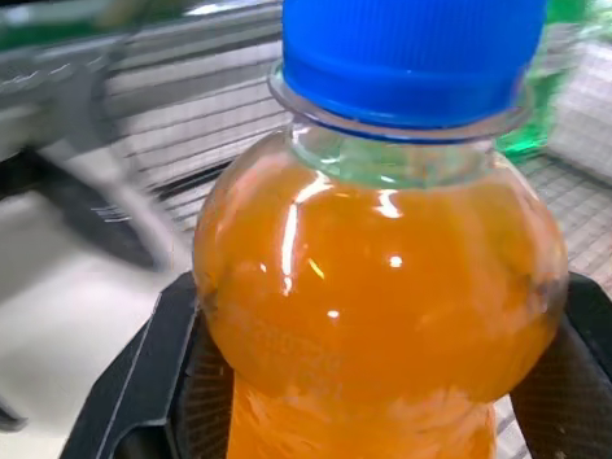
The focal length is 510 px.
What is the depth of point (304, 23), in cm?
5.5
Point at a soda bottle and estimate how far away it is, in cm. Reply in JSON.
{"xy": [381, 329], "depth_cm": 6.2}
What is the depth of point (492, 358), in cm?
6.4
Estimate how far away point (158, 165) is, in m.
0.357
